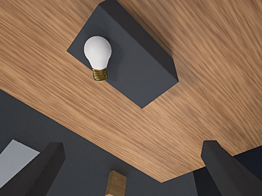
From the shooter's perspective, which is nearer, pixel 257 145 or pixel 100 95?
pixel 100 95

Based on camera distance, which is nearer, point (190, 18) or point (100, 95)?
point (190, 18)

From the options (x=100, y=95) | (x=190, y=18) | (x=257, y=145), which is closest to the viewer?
(x=190, y=18)

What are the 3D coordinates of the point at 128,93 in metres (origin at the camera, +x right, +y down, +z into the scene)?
(-0.003, -0.006, 0.183)

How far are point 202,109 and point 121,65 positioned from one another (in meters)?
0.17

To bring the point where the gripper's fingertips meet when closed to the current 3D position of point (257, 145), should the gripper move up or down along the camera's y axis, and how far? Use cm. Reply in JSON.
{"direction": "down", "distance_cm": 6.1}

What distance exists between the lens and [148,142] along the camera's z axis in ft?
1.08

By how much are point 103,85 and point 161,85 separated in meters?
0.11

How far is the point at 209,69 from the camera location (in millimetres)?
220

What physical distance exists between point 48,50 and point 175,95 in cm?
19.6

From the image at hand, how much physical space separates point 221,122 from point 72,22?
27.7cm

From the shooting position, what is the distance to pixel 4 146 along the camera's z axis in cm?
208.0

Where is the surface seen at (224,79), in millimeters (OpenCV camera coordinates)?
(133, -27, 227)

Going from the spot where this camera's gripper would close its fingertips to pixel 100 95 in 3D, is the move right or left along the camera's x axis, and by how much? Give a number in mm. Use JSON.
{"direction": "left", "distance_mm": 52}

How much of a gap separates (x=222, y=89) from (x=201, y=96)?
32 mm

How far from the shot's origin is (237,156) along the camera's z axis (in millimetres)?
514

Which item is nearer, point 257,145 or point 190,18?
point 190,18

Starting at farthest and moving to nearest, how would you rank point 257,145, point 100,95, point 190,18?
point 257,145, point 100,95, point 190,18

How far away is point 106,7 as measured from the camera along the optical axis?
143 mm

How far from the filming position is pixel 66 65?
9.42 inches

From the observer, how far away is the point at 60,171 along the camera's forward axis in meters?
2.35

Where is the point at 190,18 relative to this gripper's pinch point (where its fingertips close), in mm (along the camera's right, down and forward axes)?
(67, -122, 90)

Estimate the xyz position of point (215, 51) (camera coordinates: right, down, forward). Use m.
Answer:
(0.108, -0.059, 0.205)

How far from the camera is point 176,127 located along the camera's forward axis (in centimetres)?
29.6

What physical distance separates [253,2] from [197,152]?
273 mm

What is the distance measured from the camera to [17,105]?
160.1 cm
